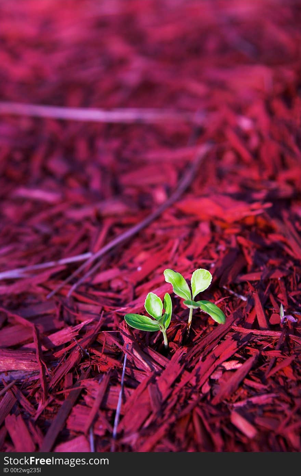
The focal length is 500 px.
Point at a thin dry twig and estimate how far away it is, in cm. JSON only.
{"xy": [118, 404], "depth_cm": 23.7}
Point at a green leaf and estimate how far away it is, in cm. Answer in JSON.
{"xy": [167, 310], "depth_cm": 25.0}
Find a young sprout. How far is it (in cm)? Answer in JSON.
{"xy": [196, 288], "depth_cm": 25.2}
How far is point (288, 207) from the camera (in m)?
0.325
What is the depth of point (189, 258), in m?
0.296
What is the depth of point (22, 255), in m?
0.334
